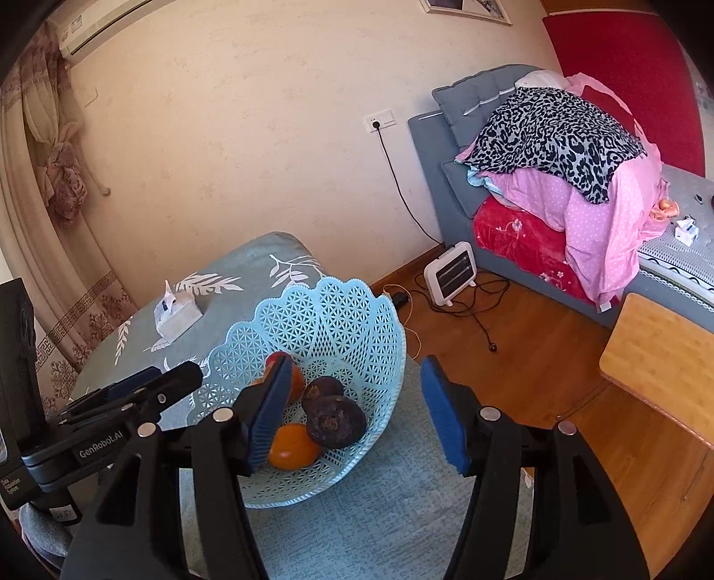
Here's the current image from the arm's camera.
Q1. How far away from the viewer does pixel (338, 341) sit? Reply in plain English.
A1. Close to 272mm.

Q2. Camera distance of pixel (287, 158)? Reply in plain English.
A2. Around 1160mm.

Q3. Estimate how far from the lens pixel (386, 68) is. Reply in plain English.
A3. It's about 1132mm away.

Q4. Please give distance of pixel (509, 156) from pixel (126, 208). Reply in plain English.
A4. About 1796mm apart.

Q5. Compared with pixel (243, 336), is pixel (126, 208) farther from the camera?
A5. yes

Q6. From where this photo was taken, how far away is pixel (204, 164)? Reply in plain English.
A6. Its depth is about 1013mm.

